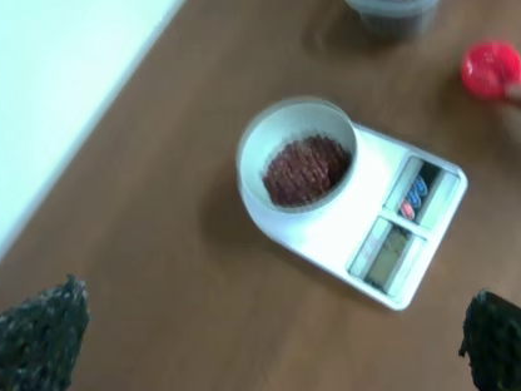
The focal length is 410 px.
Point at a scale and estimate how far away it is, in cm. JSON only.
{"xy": [370, 238], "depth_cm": 40.4}
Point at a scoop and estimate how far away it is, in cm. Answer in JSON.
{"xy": [495, 70], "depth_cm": 44.1}
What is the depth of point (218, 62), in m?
0.612
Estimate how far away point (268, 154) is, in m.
0.446
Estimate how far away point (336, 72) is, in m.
0.535
